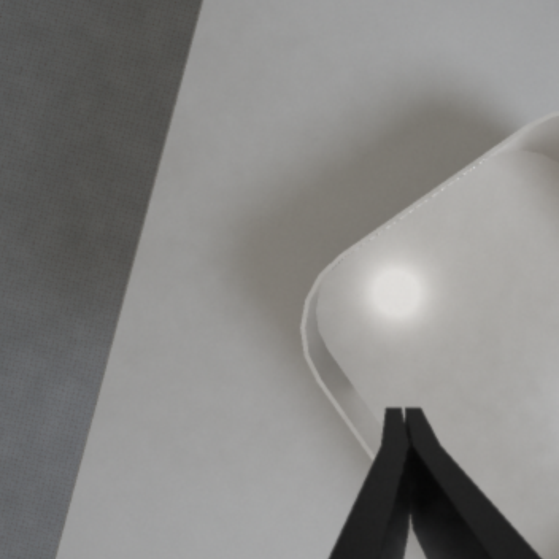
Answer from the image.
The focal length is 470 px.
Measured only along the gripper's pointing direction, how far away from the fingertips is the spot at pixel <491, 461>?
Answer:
6.8 inches
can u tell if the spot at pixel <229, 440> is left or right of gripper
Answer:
left
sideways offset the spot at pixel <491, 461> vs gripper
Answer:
2.9 inches to the right
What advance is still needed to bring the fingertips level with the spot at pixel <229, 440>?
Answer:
6.8 inches
